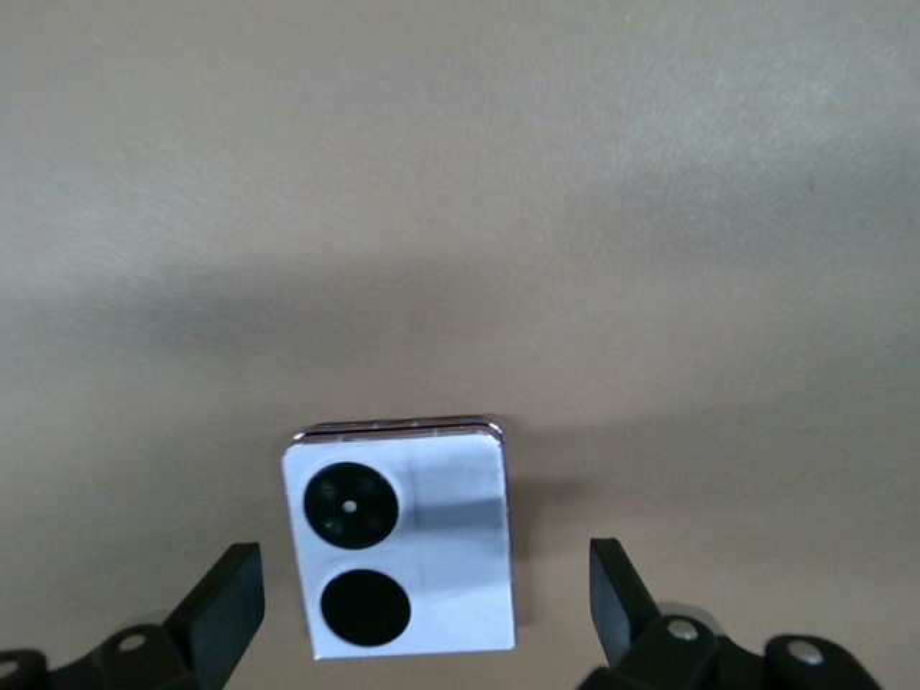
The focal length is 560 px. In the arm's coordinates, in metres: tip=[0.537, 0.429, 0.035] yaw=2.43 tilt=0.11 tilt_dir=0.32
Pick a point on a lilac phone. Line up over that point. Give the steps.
Lilac phone: at (400, 539)
Going straight down, the gripper lands at: (432, 519)
Gap right in the picture ≈ -0.011 m
Gap up in the picture ≈ -0.007 m
Picture right, in the arm's axes = (cos(yaw), sin(yaw)) = (cos(2.43), sin(2.43)) = (-0.757, 0.653)
Picture up, in the arm's axes = (-sin(yaw), cos(yaw)) = (-0.653, -0.757)
Move = gap right * picture right + gap up * picture up = -0.011 * (-0.757, 0.653) + (-0.007) * (-0.653, -0.757) = (0.013, -0.002) m
New position = tip + move = (0.537, 0.429) + (0.013, -0.002) = (0.550, 0.427) m
Length of the move = sqrt(0.013^2 + (-0.002)^2) = 0.013 m
Already lined up (within 0.02 m)? 0.013 < 0.02, so yes
